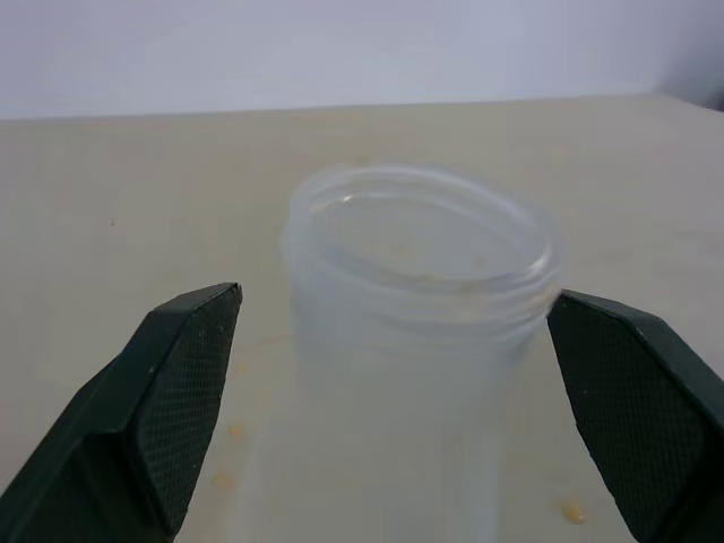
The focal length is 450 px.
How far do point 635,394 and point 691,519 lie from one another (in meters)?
0.017

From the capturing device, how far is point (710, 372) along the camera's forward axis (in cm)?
6.4

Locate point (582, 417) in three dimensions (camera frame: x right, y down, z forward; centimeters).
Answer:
(4.2, 2.8, 8.4)

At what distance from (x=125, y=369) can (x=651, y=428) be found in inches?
3.03

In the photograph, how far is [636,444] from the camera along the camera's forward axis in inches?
2.69

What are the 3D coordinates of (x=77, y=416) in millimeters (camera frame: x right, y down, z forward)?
(-36, 18, 57)

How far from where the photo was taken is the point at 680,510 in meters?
0.060

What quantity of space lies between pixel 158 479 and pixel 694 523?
0.240 feet

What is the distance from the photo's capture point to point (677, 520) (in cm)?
6.1

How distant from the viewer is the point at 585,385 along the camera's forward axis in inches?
3.29

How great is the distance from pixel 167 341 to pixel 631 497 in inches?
2.98

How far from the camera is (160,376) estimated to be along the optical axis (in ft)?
0.204

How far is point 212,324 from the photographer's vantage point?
82 millimetres

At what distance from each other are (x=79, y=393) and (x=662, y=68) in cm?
103.3

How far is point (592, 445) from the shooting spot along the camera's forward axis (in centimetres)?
8.0

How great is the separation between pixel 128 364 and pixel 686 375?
7.9 centimetres

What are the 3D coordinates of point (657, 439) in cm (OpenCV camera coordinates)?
(4.3, 2.4, 6.4)

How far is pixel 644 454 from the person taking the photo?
0.218 ft
